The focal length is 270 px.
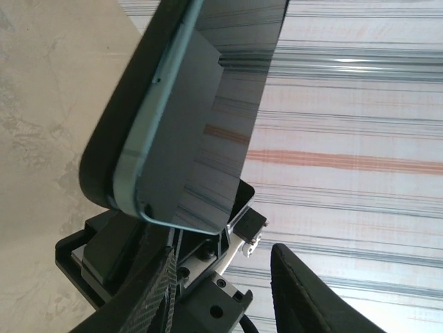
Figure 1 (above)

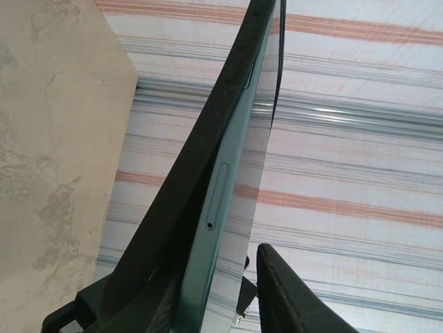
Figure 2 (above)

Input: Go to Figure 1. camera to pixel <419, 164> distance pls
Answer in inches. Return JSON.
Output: {"value_in": 26.1}
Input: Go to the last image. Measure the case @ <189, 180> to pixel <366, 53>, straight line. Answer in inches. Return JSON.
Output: {"value_in": 22.3}
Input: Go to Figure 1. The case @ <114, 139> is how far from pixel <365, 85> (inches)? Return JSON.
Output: {"value_in": 30.5}
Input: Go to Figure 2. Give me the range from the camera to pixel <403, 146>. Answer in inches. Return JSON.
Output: {"value_in": 29.1}
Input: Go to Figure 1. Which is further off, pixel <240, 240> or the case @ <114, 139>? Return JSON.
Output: {"value": "pixel <240, 240>"}
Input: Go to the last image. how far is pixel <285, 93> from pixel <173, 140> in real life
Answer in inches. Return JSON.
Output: {"value_in": 12.9}
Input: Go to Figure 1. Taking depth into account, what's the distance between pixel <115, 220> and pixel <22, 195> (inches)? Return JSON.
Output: {"value_in": 13.0}
